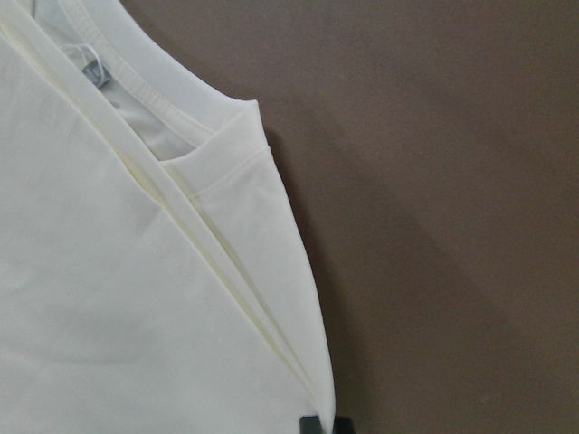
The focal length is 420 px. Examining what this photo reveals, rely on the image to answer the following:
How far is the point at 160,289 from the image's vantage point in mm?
210

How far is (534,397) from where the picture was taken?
0.567ft

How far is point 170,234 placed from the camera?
0.206m

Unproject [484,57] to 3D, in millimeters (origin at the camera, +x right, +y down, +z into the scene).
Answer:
(82, -67, 176)

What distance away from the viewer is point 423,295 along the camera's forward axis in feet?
0.601

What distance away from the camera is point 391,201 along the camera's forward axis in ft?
0.611

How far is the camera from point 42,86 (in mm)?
226

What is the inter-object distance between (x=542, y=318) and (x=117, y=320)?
20.0 cm

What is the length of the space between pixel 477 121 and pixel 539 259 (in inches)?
2.47

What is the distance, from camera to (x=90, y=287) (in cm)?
22.3

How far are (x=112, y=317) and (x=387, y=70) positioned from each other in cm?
18.3

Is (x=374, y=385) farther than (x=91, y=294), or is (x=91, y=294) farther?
(x=91, y=294)

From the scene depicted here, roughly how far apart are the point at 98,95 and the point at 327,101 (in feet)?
0.396

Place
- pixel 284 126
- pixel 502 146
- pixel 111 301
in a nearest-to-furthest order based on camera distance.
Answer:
pixel 502 146
pixel 284 126
pixel 111 301

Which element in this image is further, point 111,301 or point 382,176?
point 111,301

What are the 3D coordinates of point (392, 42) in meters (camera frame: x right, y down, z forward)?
(0.045, -0.077, 0.186)

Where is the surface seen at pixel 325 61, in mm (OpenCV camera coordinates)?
(16, -71, 193)

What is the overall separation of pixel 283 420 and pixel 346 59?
0.531ft

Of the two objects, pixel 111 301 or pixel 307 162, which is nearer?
pixel 307 162

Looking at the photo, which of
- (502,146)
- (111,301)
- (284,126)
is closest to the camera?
(502,146)

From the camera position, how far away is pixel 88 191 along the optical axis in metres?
0.221

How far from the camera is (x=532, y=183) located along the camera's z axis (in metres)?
0.172

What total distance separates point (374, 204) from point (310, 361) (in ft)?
0.239
